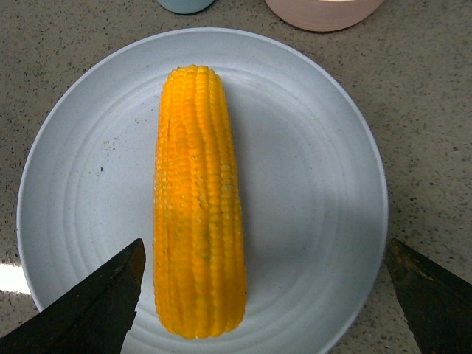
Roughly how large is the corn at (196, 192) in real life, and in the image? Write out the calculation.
Actual size ≈ 14.7 cm
Edges: (192, 65), (202, 337)
Size in the image = √((202 - 192)² + (337 - 65)²) = 272 px
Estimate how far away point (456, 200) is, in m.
0.188
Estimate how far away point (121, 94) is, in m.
0.204
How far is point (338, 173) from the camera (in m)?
0.184
